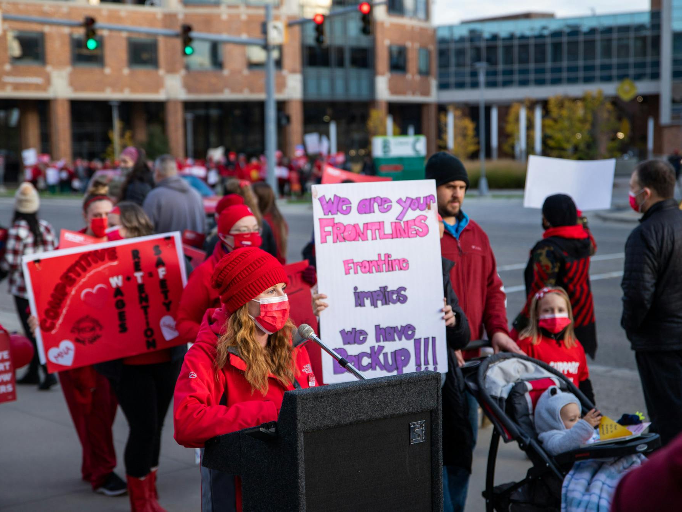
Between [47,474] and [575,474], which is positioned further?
[47,474]

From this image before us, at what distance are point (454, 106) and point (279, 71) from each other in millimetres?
16468

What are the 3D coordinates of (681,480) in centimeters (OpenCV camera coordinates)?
(58, 38, 136)

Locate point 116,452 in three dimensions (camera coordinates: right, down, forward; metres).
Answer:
(-1.73, 1.51, 6.18)

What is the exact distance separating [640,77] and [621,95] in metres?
15.5

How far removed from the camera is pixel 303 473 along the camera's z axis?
232 centimetres

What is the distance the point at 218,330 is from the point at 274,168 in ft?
81.1

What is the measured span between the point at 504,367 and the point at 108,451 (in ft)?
9.14

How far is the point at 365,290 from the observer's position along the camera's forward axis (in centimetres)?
389

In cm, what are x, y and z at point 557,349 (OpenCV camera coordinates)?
(130, 56, 486)

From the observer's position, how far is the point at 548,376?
13.7 ft

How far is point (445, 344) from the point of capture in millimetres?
4037

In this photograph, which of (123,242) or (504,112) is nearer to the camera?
(123,242)

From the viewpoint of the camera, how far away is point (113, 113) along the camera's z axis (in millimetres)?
56240

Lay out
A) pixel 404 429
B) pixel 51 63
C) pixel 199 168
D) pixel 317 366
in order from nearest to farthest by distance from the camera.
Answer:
pixel 404 429
pixel 317 366
pixel 199 168
pixel 51 63

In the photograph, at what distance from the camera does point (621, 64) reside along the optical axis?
6162cm

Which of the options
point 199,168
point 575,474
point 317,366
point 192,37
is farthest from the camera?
point 199,168

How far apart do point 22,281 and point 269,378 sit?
535cm

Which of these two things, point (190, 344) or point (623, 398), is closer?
point (190, 344)

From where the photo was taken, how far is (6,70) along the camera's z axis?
50.9m

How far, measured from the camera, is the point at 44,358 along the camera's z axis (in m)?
4.98

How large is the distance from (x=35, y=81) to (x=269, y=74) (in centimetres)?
3203

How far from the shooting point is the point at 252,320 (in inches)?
118
